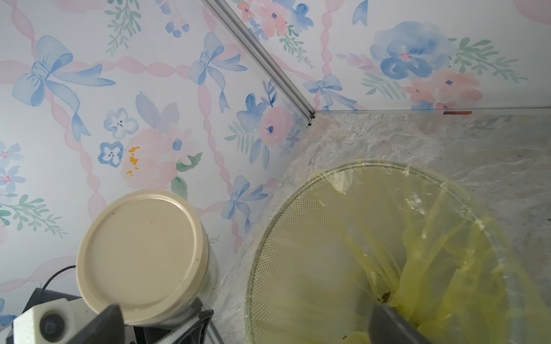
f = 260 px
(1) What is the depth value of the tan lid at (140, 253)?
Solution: 156 millimeters
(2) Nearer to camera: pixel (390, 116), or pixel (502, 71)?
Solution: pixel (502, 71)
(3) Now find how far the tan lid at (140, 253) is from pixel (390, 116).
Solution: 697 millimeters
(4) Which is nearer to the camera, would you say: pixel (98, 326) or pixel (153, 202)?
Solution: pixel (98, 326)
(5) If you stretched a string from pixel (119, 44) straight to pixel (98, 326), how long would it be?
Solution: 676 millimeters
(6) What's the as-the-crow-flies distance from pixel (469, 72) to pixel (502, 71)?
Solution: 46 millimeters
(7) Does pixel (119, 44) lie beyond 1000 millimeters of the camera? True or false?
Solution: false
